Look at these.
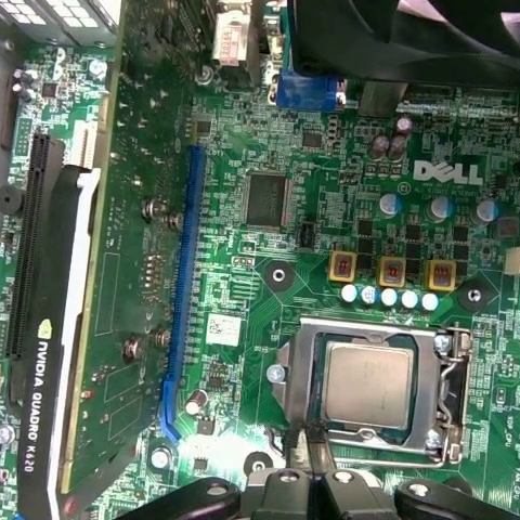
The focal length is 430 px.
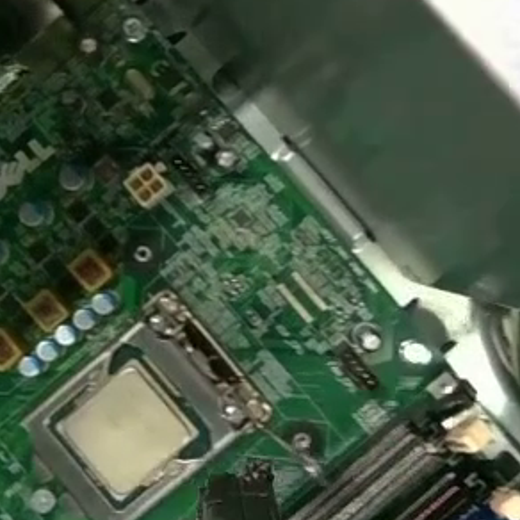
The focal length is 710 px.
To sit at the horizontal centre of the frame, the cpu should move right.
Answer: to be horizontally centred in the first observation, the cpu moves left.
